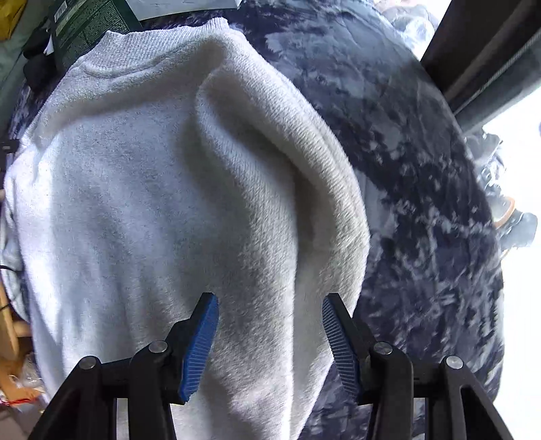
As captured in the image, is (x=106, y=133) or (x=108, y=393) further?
(x=106, y=133)

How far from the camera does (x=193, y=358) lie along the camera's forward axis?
6.5 centimetres

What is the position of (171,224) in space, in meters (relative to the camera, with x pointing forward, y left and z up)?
(0.126, 0.051, 0.004)

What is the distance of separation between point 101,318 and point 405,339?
198 mm

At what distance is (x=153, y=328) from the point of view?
11.2 centimetres

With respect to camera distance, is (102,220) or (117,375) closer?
(117,375)

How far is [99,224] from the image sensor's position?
124mm

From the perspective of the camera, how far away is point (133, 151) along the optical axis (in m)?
0.133

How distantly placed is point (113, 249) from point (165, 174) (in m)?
0.052

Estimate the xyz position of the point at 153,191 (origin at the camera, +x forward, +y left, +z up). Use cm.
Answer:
(13.0, 6.4, 2.3)

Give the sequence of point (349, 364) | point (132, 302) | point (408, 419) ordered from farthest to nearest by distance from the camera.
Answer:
point (132, 302) > point (349, 364) > point (408, 419)

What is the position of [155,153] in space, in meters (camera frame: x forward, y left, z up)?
(0.134, 0.067, 0.046)

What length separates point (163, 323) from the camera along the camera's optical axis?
0.112 metres

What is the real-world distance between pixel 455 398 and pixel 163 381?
0.075 m

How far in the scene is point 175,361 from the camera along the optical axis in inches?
2.40

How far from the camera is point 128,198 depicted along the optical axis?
0.128 m

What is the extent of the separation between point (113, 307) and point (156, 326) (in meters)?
0.029

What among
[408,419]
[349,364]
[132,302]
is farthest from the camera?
[132,302]

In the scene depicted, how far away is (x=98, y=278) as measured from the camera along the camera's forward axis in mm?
118

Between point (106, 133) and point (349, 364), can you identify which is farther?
point (106, 133)

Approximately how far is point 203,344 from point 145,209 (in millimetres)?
84

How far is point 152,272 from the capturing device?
0.391 feet

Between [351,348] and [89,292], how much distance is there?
13.6cm
